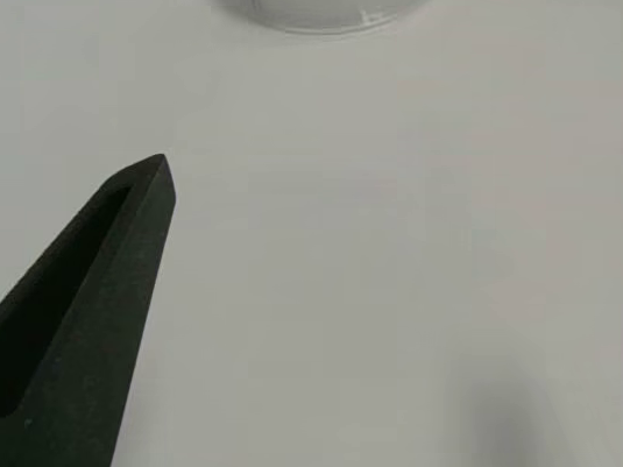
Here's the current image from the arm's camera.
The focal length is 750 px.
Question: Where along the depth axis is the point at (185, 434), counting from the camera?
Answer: 21.1 cm

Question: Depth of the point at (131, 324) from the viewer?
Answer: 10.5 cm

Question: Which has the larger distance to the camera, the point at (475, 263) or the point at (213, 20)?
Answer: the point at (213, 20)

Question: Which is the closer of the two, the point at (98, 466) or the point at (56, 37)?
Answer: the point at (98, 466)

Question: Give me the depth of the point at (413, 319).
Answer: 22.0 cm

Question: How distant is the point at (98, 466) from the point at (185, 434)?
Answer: 12.2 cm

